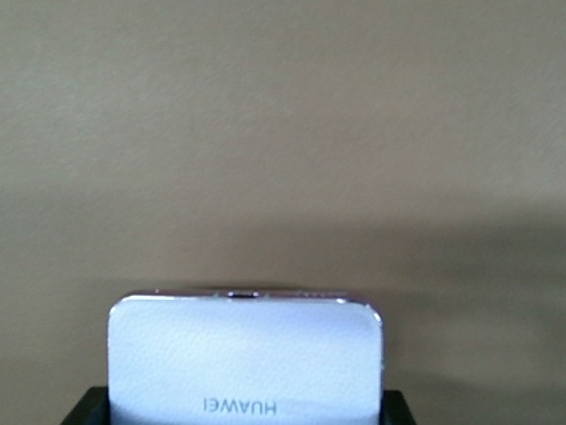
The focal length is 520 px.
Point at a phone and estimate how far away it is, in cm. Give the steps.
Position in the image: (247, 392)
Endpoints: (111, 415), (378, 415)
Span in pixels = 378 - 111 = 267 px
Physical span ~ 7.3 cm
Distance from the camera = focal length * physical span / span in pixels = 520 * 7.3 / 267 = 14.2 cm
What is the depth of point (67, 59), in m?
0.173
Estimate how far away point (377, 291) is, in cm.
17.4
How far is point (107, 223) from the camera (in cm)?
17.7
